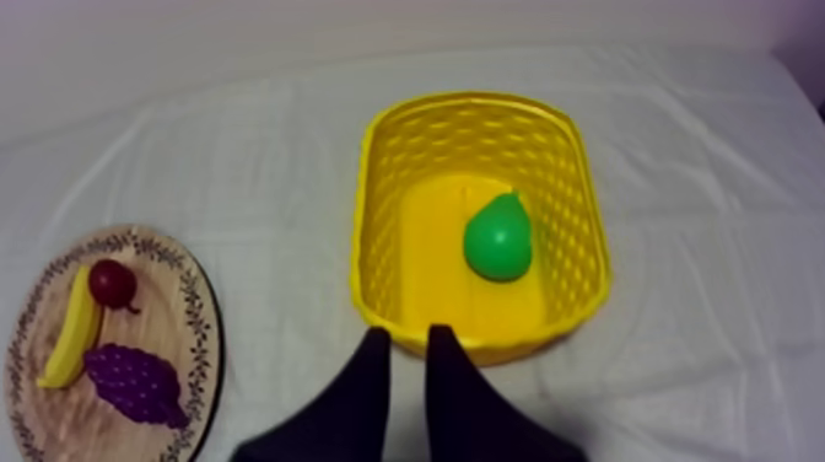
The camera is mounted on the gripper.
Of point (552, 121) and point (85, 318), point (85, 318) is lower.
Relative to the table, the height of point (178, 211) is 0.0 centimetres.
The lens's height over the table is 39.5 centimetres.
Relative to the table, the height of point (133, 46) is 8.3 centimetres.
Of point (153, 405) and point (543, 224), point (543, 224) is lower.
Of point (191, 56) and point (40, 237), point (191, 56) is higher.
